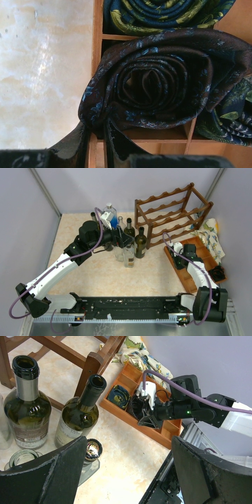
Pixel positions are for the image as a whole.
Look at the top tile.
Q1. How far would the fingers have to move in a straight line to touch the tray @ 97,39, in cm? Roughly is fine.
A1. 7 centimeters

